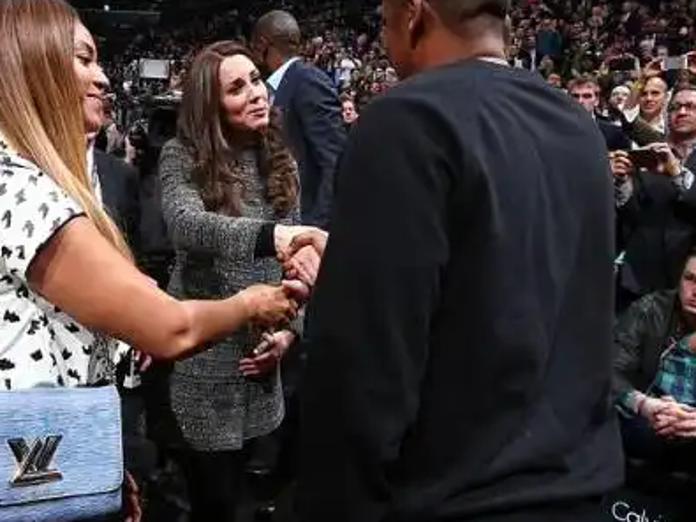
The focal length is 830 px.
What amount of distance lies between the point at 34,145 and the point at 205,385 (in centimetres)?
85

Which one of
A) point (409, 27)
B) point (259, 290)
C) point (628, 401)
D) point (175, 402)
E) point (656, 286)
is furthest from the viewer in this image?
point (656, 286)

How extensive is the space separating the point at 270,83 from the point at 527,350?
7.84 ft

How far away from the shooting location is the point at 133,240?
9.78ft

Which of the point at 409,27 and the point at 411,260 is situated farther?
the point at 409,27

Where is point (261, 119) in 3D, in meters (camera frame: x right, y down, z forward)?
(-0.21, -0.34, 1.99)

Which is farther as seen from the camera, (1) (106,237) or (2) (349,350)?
(1) (106,237)

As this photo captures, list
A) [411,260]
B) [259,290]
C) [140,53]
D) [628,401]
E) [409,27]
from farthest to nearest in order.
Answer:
[140,53]
[628,401]
[259,290]
[409,27]
[411,260]

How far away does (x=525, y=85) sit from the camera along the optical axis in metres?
1.06

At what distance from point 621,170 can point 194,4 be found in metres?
30.0

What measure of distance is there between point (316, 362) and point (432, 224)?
22cm

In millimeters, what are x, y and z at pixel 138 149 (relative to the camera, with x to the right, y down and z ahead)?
(-1521, -811, 5904)

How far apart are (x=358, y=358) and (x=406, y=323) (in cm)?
7

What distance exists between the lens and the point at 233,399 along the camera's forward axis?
6.27ft

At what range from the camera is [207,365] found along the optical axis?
1910 mm

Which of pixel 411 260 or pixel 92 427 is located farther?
pixel 92 427

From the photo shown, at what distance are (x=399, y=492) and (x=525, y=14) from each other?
15.7 metres

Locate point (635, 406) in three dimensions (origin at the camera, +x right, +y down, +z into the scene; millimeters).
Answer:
(891, 451, 2686)

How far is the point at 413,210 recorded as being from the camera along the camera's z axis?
95cm

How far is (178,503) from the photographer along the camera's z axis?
3.32 m

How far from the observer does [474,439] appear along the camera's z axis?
102cm

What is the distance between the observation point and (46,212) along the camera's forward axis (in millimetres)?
1123

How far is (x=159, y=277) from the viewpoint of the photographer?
3.37m
